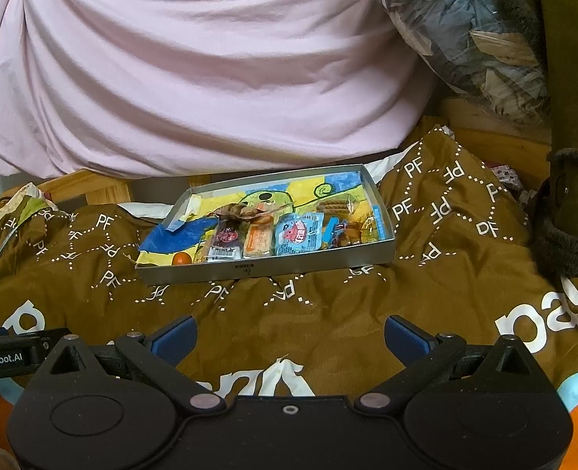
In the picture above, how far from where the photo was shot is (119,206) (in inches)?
19.79

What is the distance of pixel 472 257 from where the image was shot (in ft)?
0.932

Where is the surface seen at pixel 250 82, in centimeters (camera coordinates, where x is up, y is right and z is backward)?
(30.7, -7.7, -52.6)

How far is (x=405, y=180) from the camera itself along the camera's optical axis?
0.423m

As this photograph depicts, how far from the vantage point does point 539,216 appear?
26.7cm

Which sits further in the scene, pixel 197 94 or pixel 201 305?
pixel 197 94

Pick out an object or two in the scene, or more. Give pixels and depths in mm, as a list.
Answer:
- orange packet [257,241]: 374 mm
- blue packet [297,234]: 370 mm
- orange ball [182,258]: 374 mm
- dark packet [225,242]: 387 mm

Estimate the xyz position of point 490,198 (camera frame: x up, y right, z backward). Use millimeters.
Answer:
(53, 273, -324)

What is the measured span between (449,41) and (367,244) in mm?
353

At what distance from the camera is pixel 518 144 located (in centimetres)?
35.0

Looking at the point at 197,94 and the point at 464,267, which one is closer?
the point at 464,267

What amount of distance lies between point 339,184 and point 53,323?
50.9 centimetres

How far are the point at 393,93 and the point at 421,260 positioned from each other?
39.7 cm

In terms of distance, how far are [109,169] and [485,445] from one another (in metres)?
0.654

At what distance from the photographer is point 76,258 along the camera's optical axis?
372 millimetres

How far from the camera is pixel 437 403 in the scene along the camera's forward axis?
47 millimetres

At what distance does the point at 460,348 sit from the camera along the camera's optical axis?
7.1cm

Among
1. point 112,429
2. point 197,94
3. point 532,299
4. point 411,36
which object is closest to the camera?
point 112,429
